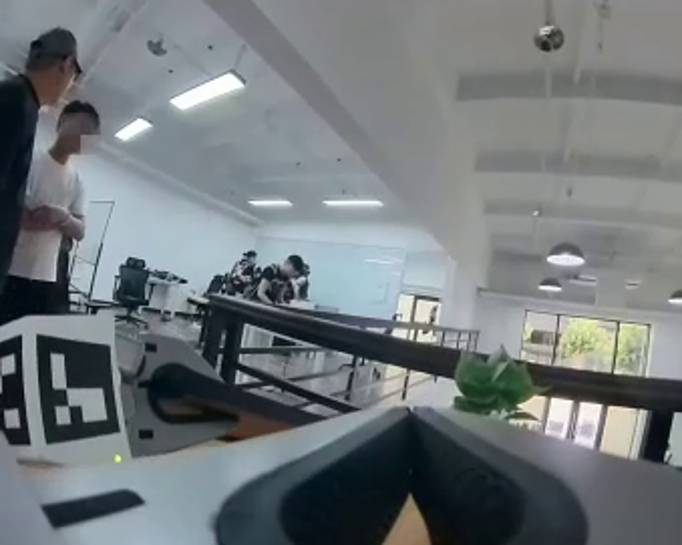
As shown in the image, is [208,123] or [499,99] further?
[208,123]

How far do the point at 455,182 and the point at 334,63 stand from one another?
2368 mm

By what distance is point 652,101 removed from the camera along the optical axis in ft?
5.426

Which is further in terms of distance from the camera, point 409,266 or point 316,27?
point 409,266

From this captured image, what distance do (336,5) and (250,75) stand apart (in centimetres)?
224.1

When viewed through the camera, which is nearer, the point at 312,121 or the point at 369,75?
the point at 369,75

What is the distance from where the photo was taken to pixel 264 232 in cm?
636.0

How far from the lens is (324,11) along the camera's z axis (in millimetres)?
1323

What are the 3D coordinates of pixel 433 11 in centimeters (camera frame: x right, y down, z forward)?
(67.4, -222.6, 199.1)

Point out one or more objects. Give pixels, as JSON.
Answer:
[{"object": "railing", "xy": [343, 328]}]

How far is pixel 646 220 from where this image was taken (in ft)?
9.836

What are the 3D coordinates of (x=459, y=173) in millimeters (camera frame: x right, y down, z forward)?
(1449, -1244, 3467)

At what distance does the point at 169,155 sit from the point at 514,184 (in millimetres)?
5796

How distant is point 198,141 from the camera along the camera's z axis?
494.0cm

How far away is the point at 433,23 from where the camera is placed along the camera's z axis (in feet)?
6.916

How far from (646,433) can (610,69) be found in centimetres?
305.1

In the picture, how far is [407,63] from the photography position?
6.858ft

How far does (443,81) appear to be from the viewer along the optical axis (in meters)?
2.680
